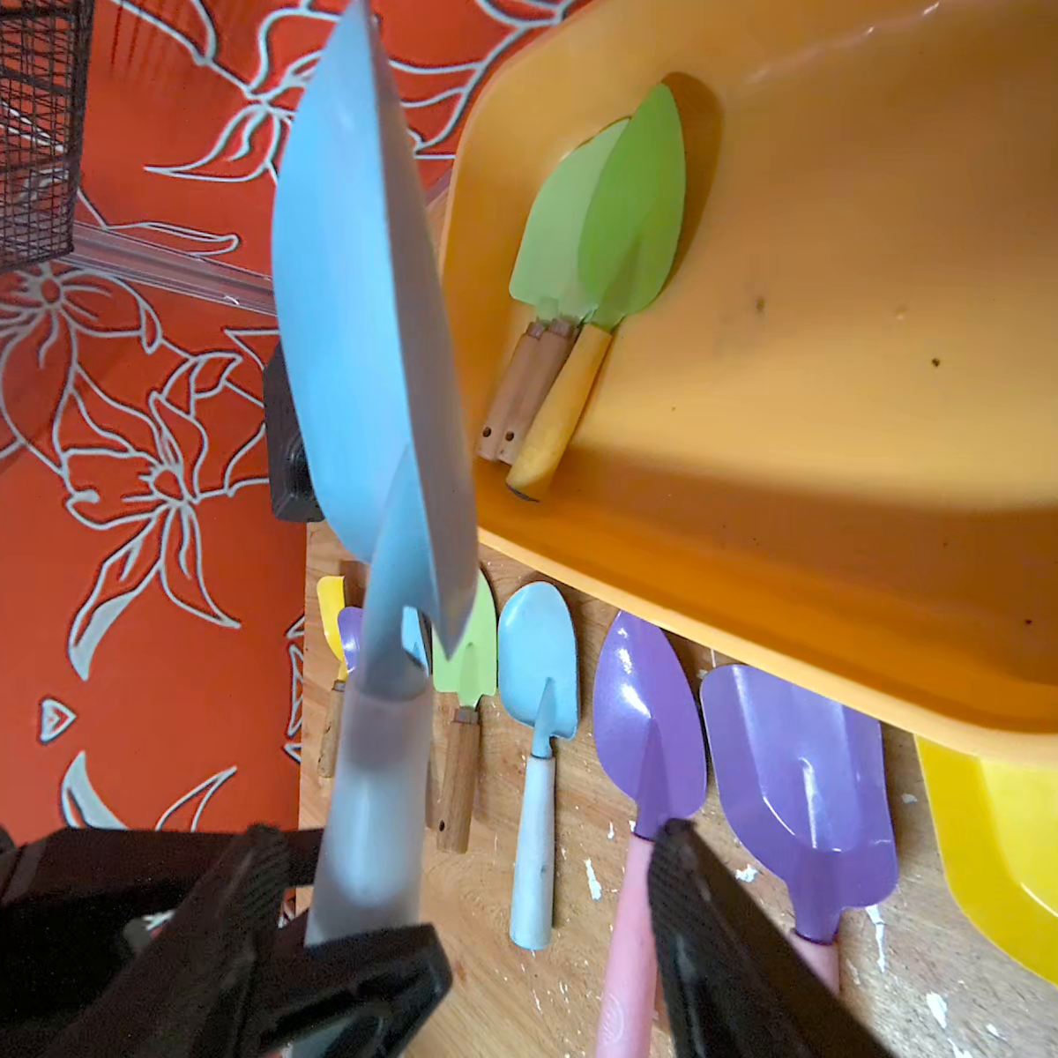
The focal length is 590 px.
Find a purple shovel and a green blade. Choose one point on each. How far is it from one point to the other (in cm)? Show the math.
Purple shovel: pixel (800, 762), depth ≈ 24.5 cm
Green blade: pixel (630, 233), depth ≈ 32.7 cm
Offset across the image ≈ 24.5 cm
Depth offset = 32.7 - 24.5 = 8.2 cm
Distance = √(offset across the image² + depth offset²) = √(24.5² + 8.2²) = 25.8 cm
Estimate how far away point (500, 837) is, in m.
0.416
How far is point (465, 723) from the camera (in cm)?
43.2
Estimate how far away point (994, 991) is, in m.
0.200
